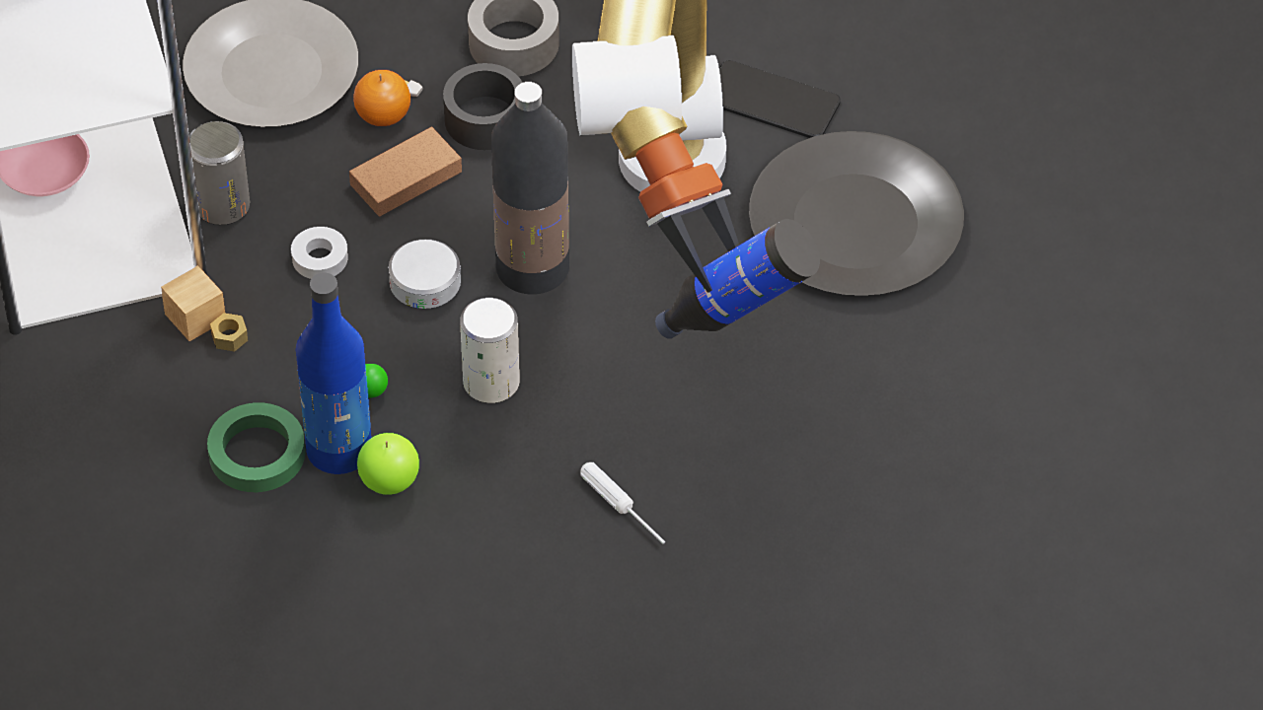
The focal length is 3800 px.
Q1. From this vantage point, how far off is the cube at (192, 303) in m? A rough figure will do. Just the number.
A1. 4.5

Q2. Tell me the distance from the viewpoint to the bowl at (44, 166). [m] A rough figure will do. Just the number.
A2. 4.6

Q3. Compute the depth of the can at (489, 350) in camera coordinates. [m] A rough figure will do. Just the number.
A3. 4.3

